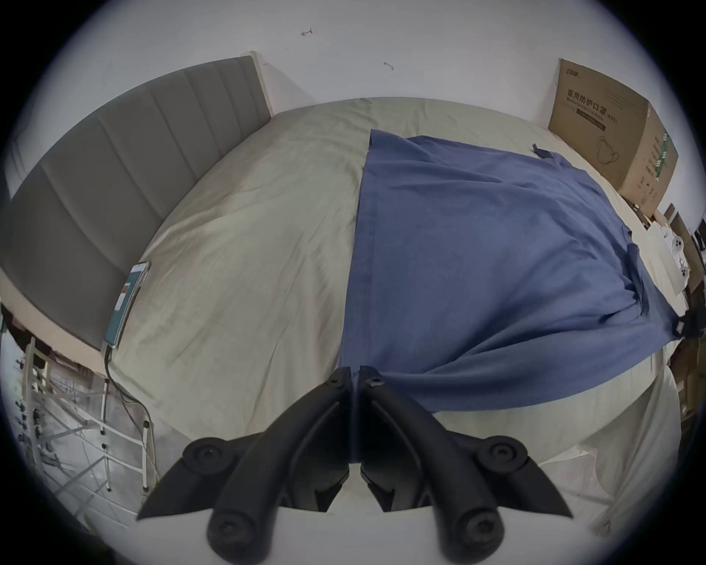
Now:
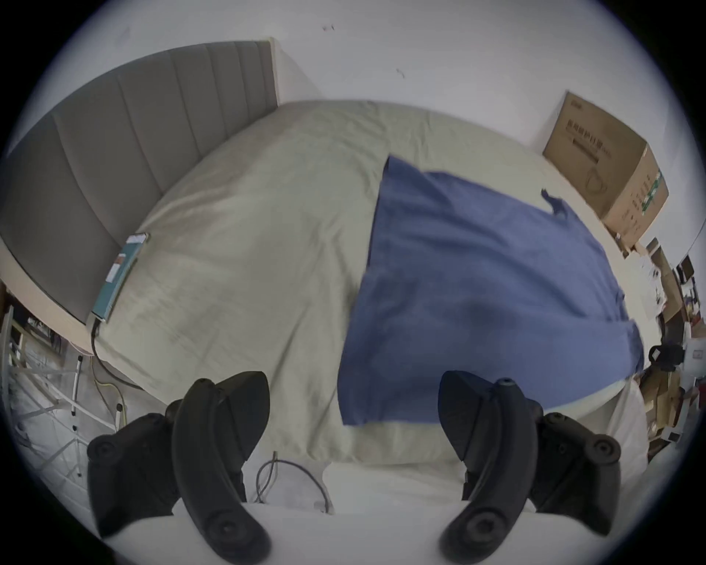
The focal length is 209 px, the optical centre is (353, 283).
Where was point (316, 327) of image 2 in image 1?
[295, 347]
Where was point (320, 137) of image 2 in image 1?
[309, 142]
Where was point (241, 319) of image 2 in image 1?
[226, 341]
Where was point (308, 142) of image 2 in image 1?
[297, 150]
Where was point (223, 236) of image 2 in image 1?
[212, 258]
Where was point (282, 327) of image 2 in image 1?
[263, 348]
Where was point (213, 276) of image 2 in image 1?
[203, 299]
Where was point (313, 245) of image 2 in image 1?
[295, 258]
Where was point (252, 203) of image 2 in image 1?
[239, 221]
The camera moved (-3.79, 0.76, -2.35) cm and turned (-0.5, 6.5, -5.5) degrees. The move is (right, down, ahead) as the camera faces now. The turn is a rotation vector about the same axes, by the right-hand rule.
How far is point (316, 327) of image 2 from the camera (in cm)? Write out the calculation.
Same point in image 1: (295, 347)
Lens distortion: small
Corrected for the turn = (295, 347) rotated by (0.5, -6.5, 5.5) degrees = (263, 340)
Shift in x = 263 - 316 = -53 px
Pixels from centre = 263 - 353 = -90 px
Depth = (focal length · move right - pixels from centre · move ahead) / shift = (209 · (-3.79) - (-90) · (-2.35)) / (-53) = (-792.11 - 211.5) / (-53) = -1003.61 / (-53) = 18.9 cm
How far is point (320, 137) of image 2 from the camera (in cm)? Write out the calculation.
Same point in image 1: (309, 142)
Lens distortion: too large to triangulate
Depth by eye ≈ 41.9 cm
